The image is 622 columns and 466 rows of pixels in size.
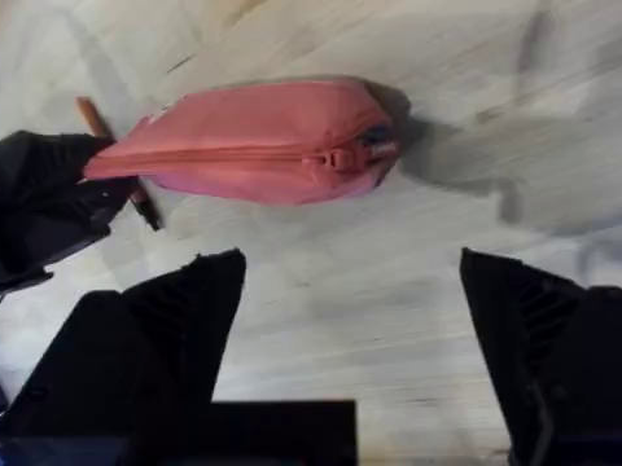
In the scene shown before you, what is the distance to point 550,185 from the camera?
284 millimetres

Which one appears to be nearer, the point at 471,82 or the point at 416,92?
the point at 471,82

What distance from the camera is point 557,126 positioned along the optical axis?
27.1 centimetres

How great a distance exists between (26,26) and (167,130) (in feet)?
0.894

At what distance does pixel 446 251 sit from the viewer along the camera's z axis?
13.25 inches

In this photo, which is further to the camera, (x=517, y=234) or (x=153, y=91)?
(x=153, y=91)

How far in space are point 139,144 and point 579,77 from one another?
10.95 inches

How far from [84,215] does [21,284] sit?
0.228 feet

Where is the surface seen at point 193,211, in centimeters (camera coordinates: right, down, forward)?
(-10.9, -2.0, 45.6)

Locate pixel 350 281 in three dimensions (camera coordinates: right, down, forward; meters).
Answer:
(0.033, 0.040, 0.391)

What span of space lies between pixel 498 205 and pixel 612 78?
98 millimetres

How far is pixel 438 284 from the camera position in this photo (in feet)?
1.146

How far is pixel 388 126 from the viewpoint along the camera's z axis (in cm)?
29.5

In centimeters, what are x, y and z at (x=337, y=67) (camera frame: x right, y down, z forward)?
(1.9, -11.6, 32.9)

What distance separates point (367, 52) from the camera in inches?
12.37

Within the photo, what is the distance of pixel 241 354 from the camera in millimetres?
496

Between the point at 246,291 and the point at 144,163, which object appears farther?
the point at 246,291

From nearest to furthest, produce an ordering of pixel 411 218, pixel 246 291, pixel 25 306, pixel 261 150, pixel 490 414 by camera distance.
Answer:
pixel 261 150
pixel 411 218
pixel 490 414
pixel 246 291
pixel 25 306

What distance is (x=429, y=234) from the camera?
33.9 centimetres

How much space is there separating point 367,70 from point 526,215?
0.144 metres

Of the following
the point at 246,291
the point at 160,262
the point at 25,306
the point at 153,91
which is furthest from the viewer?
the point at 25,306

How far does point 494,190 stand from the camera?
30.4 cm

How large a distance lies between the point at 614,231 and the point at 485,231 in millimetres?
78
